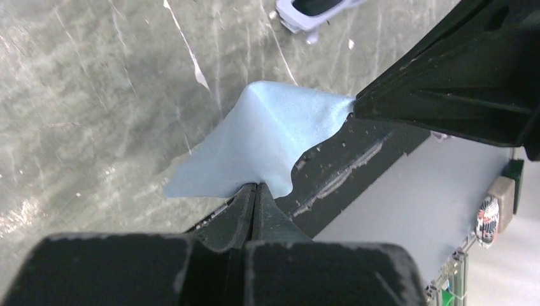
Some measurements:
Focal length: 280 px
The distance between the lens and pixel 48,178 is 18.6 centimeters.
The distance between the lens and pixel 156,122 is 21.5 centimeters.
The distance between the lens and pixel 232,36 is 23.1 centimeters.
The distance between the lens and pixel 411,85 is 13.5 centimeters.
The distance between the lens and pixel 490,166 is 63.9 centimeters.
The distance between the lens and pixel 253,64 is 24.8 centimeters.
